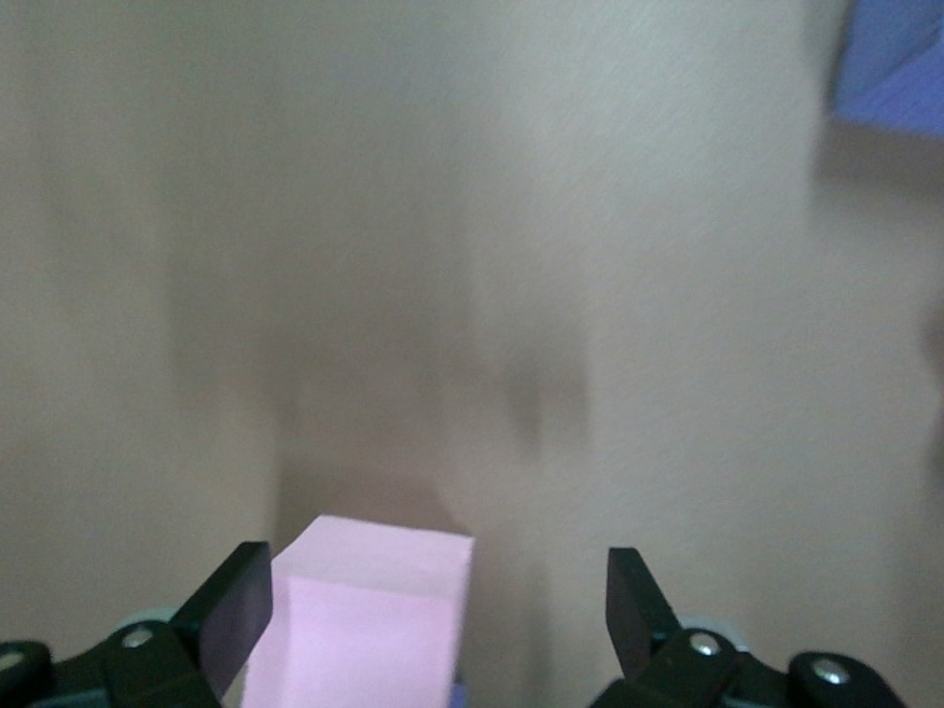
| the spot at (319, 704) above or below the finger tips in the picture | below |
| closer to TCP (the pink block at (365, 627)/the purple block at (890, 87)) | pink block |
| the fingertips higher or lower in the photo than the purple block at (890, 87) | lower |
